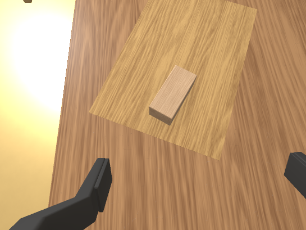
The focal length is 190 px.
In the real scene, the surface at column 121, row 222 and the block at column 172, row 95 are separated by 20 cm, point to point.
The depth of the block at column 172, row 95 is 30 cm.
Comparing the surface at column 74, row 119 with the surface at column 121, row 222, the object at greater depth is the surface at column 74, row 119.
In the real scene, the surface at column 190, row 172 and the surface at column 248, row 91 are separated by 18 cm, point to point.
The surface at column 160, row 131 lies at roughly 31 cm from the camera.
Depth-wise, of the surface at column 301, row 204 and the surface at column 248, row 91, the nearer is the surface at column 301, row 204.
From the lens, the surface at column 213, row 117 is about 32 cm away.
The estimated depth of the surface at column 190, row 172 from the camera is 29 cm.
